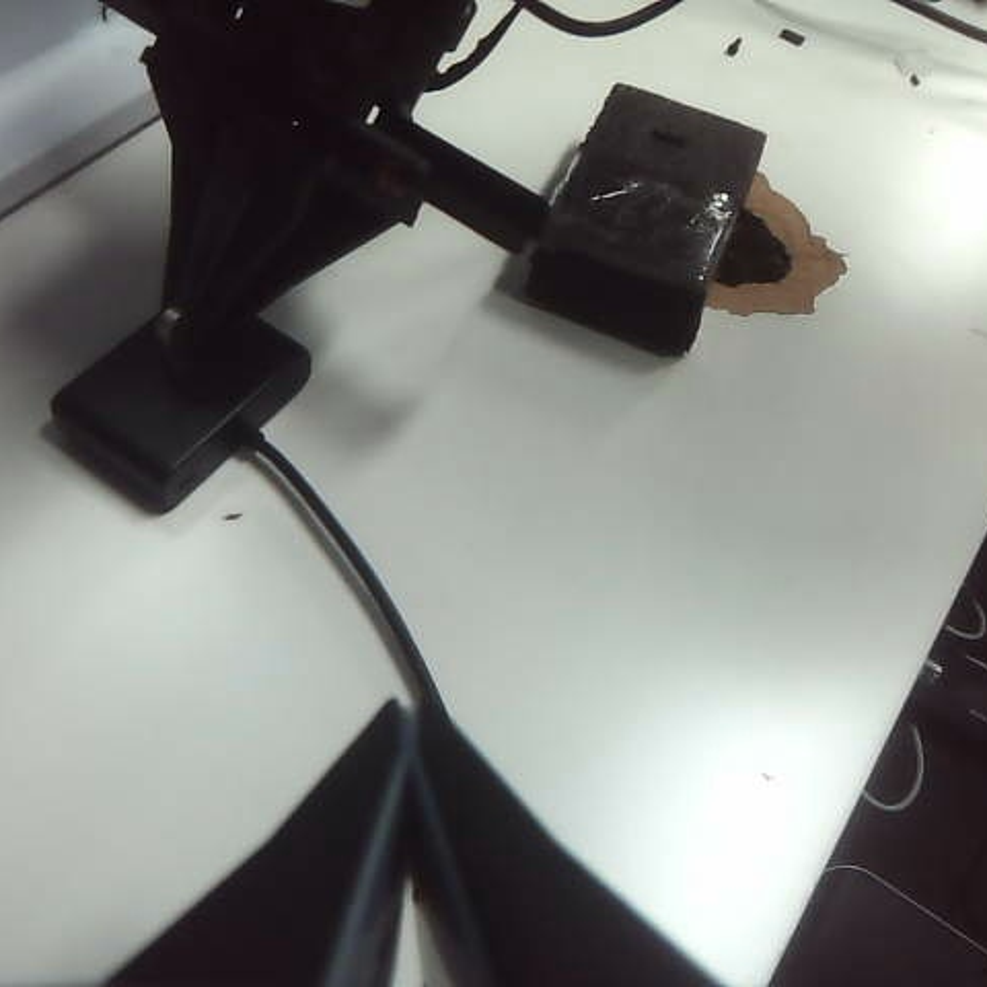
the small black box at (648,204) width ... 6.4 centimeters.
